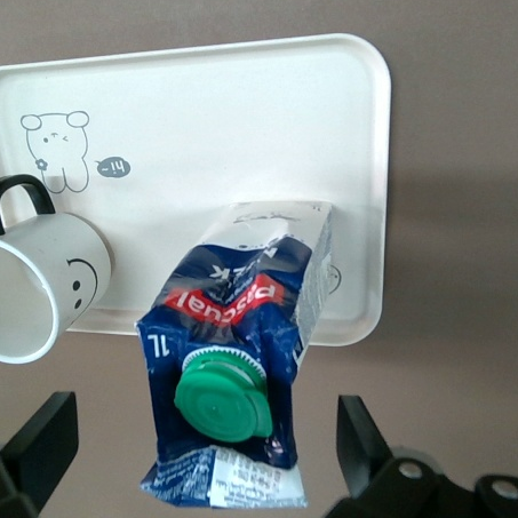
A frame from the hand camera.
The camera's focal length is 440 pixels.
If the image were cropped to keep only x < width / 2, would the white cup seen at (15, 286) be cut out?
no
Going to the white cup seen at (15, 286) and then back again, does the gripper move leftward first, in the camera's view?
yes
